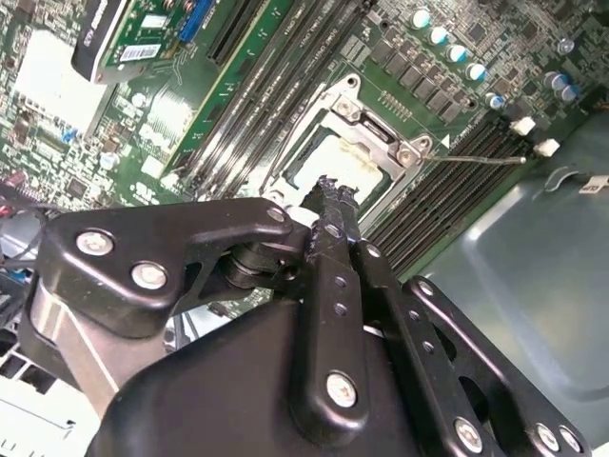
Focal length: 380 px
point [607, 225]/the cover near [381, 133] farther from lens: the cover near [381, 133]
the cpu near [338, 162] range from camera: 22.3cm
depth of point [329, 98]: 21.3cm
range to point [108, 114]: 22.5cm
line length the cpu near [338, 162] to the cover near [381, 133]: 2.9cm
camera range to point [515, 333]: 17.6cm
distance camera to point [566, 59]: 19.9cm
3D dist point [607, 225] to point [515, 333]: 6.5cm
